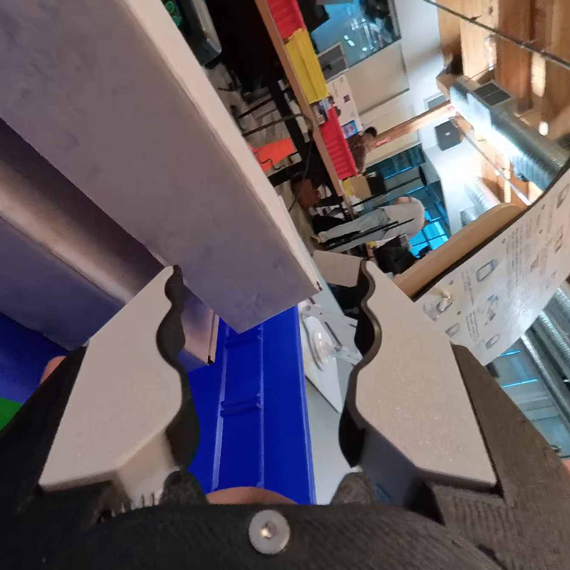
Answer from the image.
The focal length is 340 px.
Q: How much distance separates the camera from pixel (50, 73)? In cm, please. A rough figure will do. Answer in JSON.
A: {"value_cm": 10}
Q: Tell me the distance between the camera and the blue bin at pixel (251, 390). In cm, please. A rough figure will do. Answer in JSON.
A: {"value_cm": 19}
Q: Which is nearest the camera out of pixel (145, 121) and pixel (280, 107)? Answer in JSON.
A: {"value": "pixel (145, 121)"}
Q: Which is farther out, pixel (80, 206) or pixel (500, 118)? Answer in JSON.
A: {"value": "pixel (500, 118)"}
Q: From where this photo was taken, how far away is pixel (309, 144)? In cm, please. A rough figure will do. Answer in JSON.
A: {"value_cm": 187}
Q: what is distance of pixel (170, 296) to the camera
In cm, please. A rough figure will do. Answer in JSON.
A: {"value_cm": 11}
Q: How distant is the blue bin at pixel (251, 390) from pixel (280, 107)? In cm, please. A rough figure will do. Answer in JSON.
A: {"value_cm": 182}
